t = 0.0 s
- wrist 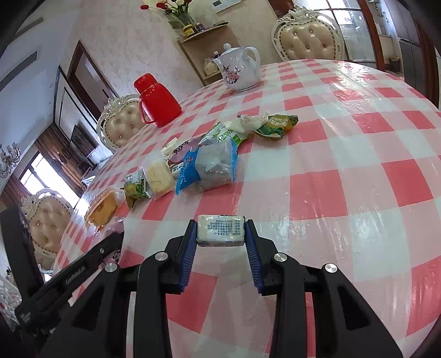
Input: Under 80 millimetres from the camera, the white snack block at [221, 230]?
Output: No
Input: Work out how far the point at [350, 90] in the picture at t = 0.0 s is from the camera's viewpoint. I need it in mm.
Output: About 233 millimetres.
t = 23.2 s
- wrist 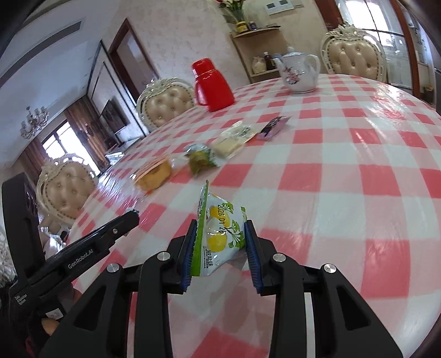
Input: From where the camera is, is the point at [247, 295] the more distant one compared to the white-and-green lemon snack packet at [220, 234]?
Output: Yes
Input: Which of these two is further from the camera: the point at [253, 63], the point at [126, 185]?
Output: The point at [253, 63] is further.
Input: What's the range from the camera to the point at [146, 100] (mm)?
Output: Depth: 1208 millimetres.
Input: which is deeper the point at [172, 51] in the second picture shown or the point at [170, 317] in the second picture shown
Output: The point at [172, 51] in the second picture shown, by depth.
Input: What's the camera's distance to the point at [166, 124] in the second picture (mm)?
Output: I'd say 921 millimetres.
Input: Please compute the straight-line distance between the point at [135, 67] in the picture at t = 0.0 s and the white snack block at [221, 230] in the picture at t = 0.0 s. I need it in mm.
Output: About 1665 millimetres apart.
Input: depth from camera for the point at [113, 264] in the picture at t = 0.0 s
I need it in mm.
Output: Estimated at 66 millimetres.
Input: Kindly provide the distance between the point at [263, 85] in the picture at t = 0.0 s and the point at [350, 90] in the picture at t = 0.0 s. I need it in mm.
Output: They're about 282 millimetres apart.
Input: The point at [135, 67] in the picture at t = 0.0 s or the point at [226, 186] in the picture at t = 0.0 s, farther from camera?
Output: The point at [135, 67] in the picture at t = 0.0 s is deeper.
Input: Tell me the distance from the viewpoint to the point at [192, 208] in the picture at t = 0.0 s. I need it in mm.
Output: Roughly 212 millimetres.
